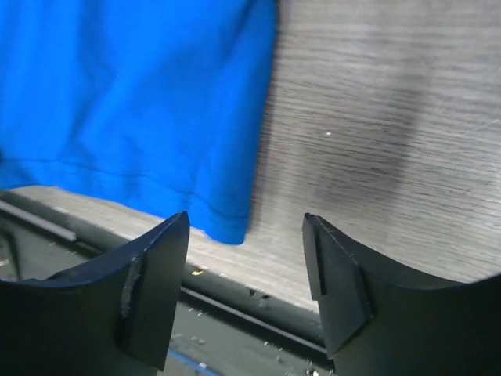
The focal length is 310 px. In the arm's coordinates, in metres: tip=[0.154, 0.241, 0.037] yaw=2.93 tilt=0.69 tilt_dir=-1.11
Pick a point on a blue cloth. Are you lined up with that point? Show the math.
Blue cloth: pixel (133, 101)
Spot straight below the gripper: (267, 206)
Offset right in the image: about -0.081 m
Offset up in the image: about 0.054 m
Image right, in the arm's axes = (cos(yaw), sin(yaw)) = (cos(2.93), sin(2.93)) = (-0.978, 0.210)
Image up, in the arm's axes = (-sin(yaw), cos(yaw)) = (-0.210, -0.978)
Move = offset right * image right + offset up * image up = -0.081 * (-0.978, 0.210) + 0.054 * (-0.210, -0.978) = (0.068, -0.070) m
Target = tip + move = (0.154, 0.241) + (0.068, -0.070) = (0.222, 0.171) m
Distance to move = sqrt(0.068^2 + (-0.070)^2) = 0.098 m
Lined up (within 0.02 m)? 0.098 >= 0.02, so no
